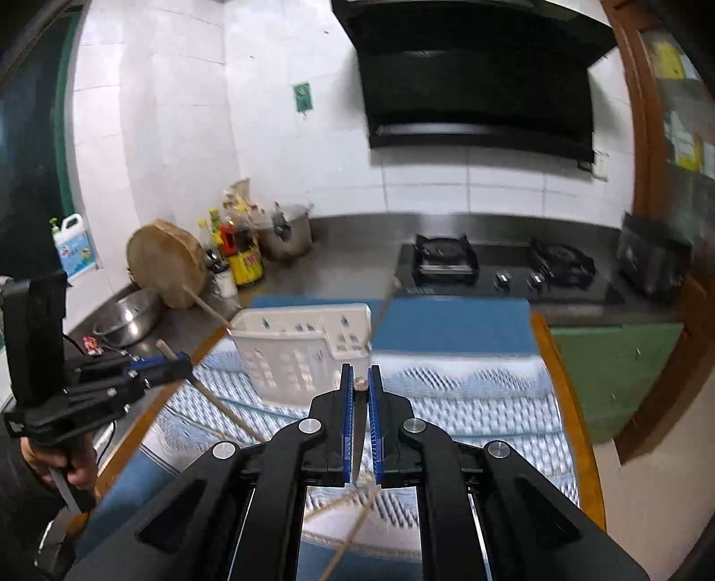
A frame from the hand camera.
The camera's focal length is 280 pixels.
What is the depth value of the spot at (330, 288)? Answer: about 79.6 centimeters
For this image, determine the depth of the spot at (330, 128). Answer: about 91.8 centimeters
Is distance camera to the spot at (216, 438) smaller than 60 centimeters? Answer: yes
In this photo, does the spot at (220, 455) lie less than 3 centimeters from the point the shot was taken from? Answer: no
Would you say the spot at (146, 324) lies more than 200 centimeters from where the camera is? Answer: no
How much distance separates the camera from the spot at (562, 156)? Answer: about 69.1 centimeters
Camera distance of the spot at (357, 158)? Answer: about 96.8 centimeters
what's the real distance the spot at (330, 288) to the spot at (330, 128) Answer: about 65.7 centimeters
